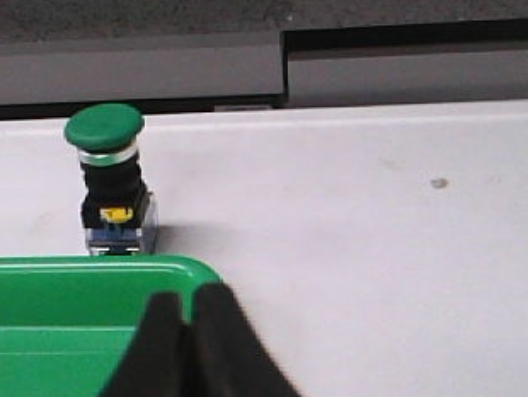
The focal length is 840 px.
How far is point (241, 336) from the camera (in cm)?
9.7
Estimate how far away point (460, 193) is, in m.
0.450
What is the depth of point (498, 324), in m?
0.361
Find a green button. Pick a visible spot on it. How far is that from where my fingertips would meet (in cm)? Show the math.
Where the fingertips would meet: at (203, 353), depth ≈ 11.7 cm
Green button: at (103, 126), depth ≈ 39.8 cm
Ahead = object depth - fingertip depth = 39.8 - 11.7 = 28.1 cm
Right of the fingertips ≈ -4.0 cm
Down from the fingertips ≈ -3.0 cm
Total distance = √(ahead² + right² + down²) = √(28.1² + (-4.0)² + (-3.0)²) = 28.5 cm
